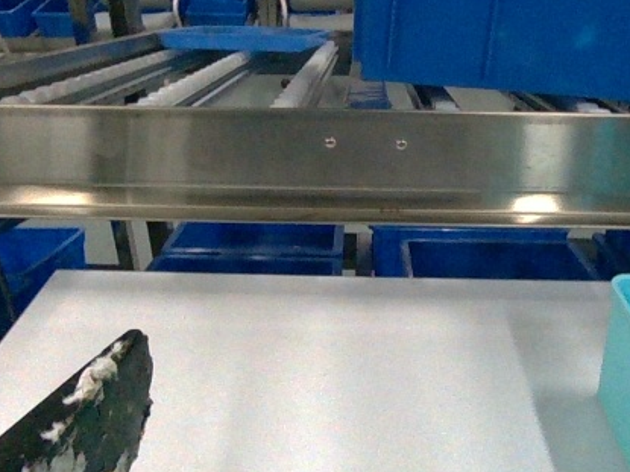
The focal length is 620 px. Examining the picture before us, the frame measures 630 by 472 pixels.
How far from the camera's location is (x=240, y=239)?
4.292ft

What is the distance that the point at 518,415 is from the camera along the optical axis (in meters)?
0.456

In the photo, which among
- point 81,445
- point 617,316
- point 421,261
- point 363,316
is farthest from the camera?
point 421,261

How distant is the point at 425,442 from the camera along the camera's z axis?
0.439 meters

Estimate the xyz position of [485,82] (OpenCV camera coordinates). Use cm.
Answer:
(18.0, -16.3, 63.9)

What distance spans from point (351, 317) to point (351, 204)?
10.8 centimetres

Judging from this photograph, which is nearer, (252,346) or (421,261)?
(252,346)

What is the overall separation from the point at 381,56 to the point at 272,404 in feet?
1.208

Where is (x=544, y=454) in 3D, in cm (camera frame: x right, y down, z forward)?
(15.9, 15.2, 42.4)

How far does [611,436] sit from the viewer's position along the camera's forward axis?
17.09 inches

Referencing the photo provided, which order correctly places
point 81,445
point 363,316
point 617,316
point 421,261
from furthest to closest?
point 421,261 > point 363,316 > point 617,316 > point 81,445

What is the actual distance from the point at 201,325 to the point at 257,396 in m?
0.108

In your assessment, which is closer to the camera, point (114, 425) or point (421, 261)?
point (114, 425)

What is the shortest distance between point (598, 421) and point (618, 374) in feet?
0.163

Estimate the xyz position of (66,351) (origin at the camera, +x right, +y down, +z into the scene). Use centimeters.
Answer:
(-21.6, 10.0, 55.3)

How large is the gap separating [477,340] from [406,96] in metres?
0.266

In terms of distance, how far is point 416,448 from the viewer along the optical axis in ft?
1.427

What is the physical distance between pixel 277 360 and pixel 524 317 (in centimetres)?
22.8

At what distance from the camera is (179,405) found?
0.479 metres

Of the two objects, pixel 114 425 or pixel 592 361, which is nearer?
pixel 114 425

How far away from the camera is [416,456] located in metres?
0.428

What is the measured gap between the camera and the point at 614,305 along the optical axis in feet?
1.352

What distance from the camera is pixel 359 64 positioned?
646 mm
